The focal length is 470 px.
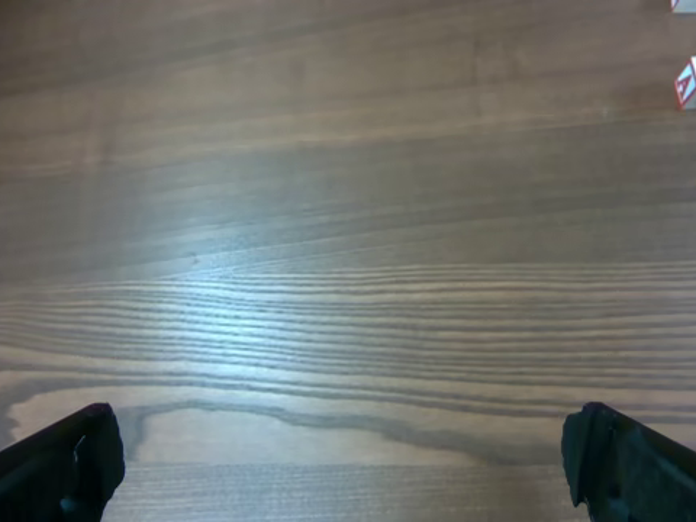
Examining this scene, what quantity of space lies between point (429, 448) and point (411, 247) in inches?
6.15

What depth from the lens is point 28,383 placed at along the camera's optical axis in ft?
1.366

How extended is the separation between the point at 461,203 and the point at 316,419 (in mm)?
210

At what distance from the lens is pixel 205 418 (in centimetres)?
37.8

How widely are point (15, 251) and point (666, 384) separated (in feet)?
1.893

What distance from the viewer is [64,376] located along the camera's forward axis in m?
0.412

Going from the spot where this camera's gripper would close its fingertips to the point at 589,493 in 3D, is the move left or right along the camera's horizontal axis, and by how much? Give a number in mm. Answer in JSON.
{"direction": "right", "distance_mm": 47}

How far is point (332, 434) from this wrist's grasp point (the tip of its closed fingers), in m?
0.280

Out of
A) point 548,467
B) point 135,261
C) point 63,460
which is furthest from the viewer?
point 135,261

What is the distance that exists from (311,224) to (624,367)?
267 millimetres

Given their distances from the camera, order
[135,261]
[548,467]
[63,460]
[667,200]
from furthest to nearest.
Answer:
[135,261] → [667,200] → [548,467] → [63,460]

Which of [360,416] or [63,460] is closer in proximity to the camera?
[63,460]

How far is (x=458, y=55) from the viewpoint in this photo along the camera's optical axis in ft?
1.442

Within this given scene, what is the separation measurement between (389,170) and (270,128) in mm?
126

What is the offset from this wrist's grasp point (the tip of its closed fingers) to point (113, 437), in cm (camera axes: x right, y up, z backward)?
(-4.7, -0.2, 0.0)

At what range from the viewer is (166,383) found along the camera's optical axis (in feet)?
1.289

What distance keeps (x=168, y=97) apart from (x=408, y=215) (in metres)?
0.284

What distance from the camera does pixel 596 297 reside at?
352 millimetres

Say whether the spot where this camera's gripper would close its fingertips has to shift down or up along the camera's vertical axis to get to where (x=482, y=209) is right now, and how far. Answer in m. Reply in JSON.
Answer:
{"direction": "up", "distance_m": 0.077}

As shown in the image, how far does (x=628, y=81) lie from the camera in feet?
1.313

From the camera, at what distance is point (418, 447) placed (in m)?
0.343

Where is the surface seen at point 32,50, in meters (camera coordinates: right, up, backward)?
(-0.368, 0.246, -0.546)

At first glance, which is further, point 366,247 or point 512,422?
point 366,247

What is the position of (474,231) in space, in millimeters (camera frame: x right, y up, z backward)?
(104, 24, -385)

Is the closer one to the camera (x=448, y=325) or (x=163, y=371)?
(x=448, y=325)

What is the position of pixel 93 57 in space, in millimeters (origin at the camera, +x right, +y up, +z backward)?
(-285, 228, -525)

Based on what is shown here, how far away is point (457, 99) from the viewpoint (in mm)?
426
